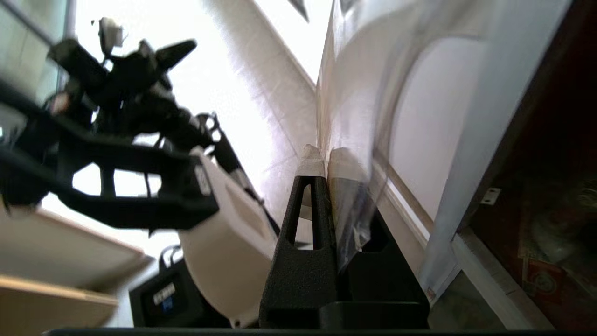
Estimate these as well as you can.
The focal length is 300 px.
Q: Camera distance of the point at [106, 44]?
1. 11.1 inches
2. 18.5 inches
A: 2
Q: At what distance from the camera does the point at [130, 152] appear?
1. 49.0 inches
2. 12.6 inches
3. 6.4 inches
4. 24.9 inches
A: 2
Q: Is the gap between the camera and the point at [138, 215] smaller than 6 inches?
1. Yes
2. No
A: 2
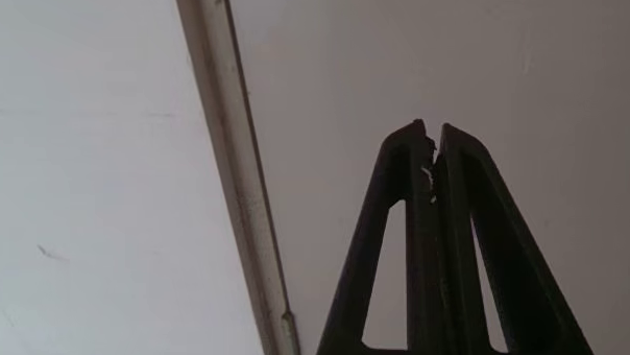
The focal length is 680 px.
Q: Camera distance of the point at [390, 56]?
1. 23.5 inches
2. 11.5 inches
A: 1
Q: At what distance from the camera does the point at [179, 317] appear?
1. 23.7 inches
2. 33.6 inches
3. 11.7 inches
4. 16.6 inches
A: 2
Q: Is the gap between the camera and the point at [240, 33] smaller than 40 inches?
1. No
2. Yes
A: 2
